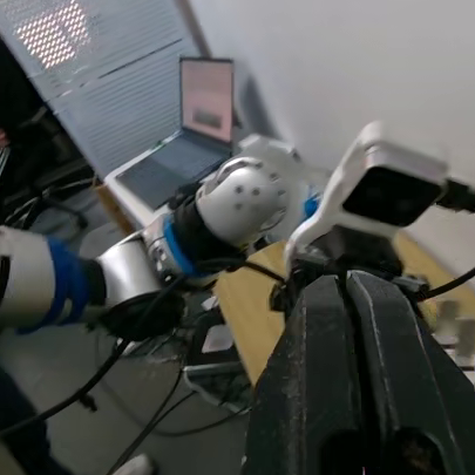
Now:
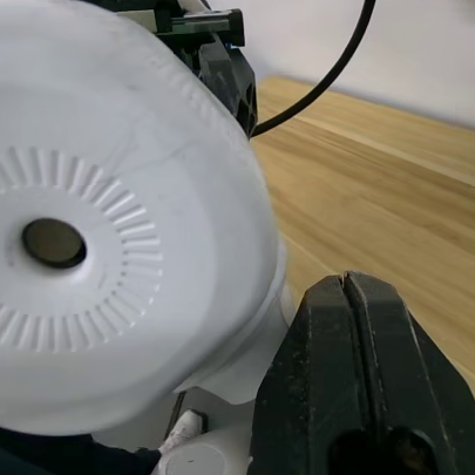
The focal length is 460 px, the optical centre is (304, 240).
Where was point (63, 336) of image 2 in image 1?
out of view
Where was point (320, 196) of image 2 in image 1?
hidden
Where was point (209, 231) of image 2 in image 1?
out of view
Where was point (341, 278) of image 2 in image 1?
on the gripper
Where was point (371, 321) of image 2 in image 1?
on the gripper
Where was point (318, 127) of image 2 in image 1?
hidden
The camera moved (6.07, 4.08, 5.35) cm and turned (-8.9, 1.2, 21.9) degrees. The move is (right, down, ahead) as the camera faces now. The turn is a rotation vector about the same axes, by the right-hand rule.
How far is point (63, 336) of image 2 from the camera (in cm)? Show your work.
In image 1: out of view, so can't triangulate
Depth: about 7.1 cm
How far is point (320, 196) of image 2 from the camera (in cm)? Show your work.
In image 1: hidden, so can't triangulate
Depth: about 51.0 cm
